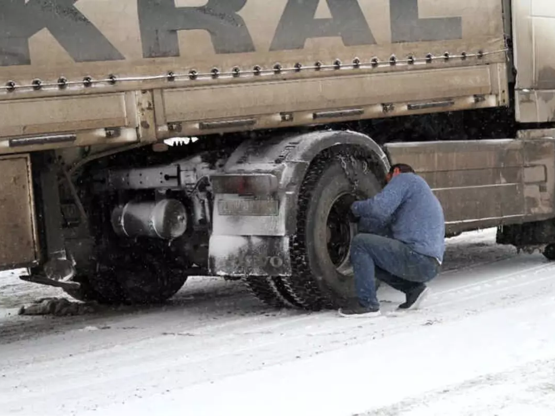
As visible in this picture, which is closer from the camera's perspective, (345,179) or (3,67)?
(3,67)

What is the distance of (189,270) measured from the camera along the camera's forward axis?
55.2 feet

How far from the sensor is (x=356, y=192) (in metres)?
15.7

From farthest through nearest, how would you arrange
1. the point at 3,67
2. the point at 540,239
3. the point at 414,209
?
1. the point at 540,239
2. the point at 414,209
3. the point at 3,67

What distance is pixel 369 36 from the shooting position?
52.2ft

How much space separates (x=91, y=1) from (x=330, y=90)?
9.17ft

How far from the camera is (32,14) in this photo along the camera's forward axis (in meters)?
12.7

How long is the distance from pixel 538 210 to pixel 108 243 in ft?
14.9

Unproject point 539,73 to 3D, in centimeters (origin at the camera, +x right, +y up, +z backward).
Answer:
(239, 123, -1881)

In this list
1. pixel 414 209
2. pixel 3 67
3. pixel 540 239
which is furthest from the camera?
pixel 540 239

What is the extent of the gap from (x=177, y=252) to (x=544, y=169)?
14.5 feet

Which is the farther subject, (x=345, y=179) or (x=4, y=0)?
(x=345, y=179)

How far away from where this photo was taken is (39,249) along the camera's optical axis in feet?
43.5

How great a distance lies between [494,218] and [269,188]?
4135mm

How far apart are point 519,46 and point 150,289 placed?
403 centimetres

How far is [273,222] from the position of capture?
47.5 ft

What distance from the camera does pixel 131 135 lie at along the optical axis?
44.5ft

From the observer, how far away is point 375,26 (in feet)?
52.5

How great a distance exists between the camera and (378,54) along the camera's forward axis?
16018 millimetres

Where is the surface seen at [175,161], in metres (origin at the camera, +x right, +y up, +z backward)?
(-0.78, 0.35, -15.57)

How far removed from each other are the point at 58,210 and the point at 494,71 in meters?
5.27

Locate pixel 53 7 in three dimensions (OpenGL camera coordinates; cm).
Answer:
(-140, 126, -1290)

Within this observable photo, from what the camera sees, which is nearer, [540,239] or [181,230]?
[181,230]
